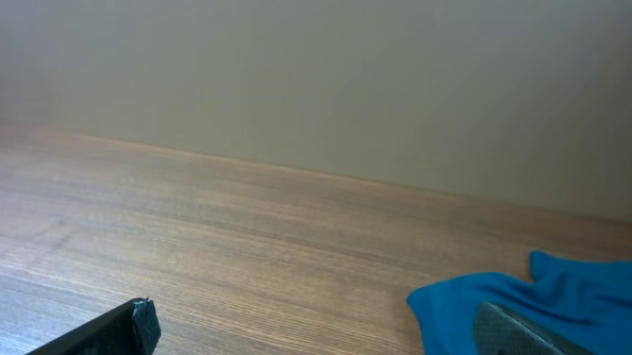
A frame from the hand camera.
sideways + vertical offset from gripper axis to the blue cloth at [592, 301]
11.7 in to the right, then 7.6 in down
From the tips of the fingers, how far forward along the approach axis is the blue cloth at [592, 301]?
approximately 8.5 in
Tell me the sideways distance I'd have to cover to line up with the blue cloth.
11.7 in to the right
